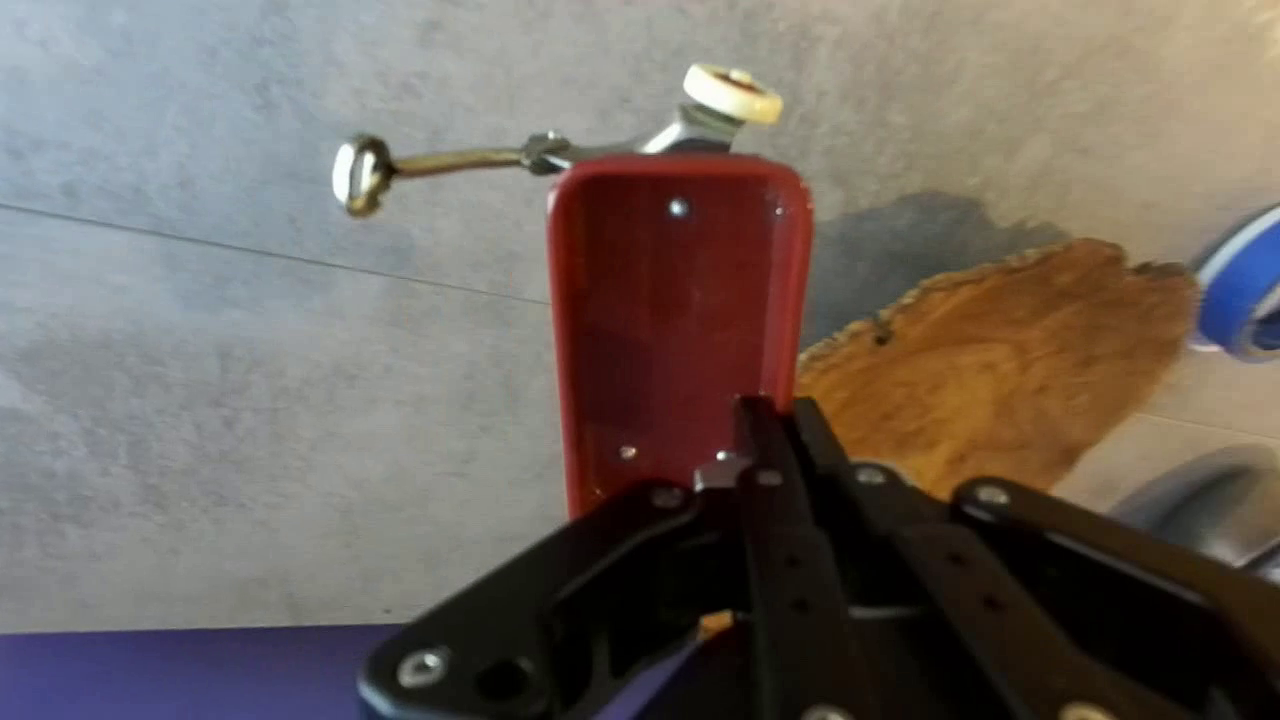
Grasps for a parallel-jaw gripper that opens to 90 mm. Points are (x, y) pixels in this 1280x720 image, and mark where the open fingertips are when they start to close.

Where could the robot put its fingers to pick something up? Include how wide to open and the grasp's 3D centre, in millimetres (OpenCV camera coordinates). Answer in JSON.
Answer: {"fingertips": [[350, 97], [420, 217]], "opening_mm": 45, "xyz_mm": [-84, -66, 240]}

